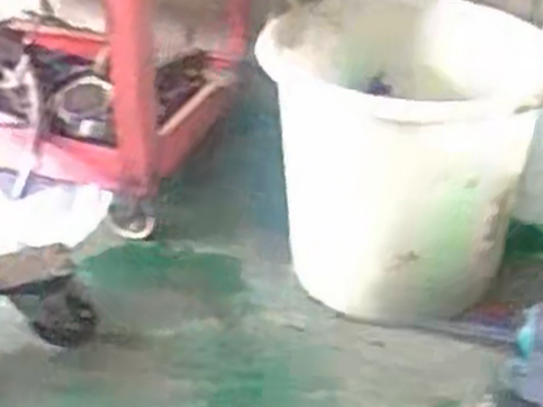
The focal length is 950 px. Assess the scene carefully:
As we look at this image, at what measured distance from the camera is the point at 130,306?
1.143 m

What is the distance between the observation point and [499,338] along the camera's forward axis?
3.390 feet

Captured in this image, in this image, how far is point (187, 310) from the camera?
3.714ft

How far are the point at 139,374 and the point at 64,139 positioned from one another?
11.59 inches

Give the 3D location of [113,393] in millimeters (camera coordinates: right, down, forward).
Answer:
(-169, 203, 1022)

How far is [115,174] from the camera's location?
45.39 inches

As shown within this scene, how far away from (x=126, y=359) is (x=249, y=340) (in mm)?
139

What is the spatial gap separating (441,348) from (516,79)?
346 mm

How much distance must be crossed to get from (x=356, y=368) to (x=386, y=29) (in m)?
0.412

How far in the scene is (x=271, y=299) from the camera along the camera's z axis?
1.159m

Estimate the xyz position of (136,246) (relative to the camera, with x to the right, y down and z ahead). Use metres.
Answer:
(-0.170, 0.055, 1.220)

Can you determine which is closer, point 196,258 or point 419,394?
point 419,394

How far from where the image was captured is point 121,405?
1.006 meters

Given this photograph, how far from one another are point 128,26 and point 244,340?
17.18 inches

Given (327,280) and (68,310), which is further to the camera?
(327,280)

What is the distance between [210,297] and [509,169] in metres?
0.396

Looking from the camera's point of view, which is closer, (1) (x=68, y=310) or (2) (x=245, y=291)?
(1) (x=68, y=310)

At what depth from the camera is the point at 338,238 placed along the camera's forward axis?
1.098 m

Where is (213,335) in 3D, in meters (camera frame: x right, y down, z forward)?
(-0.066, 0.152, 1.094)

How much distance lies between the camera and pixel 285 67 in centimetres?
100.2

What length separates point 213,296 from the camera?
1.159 m
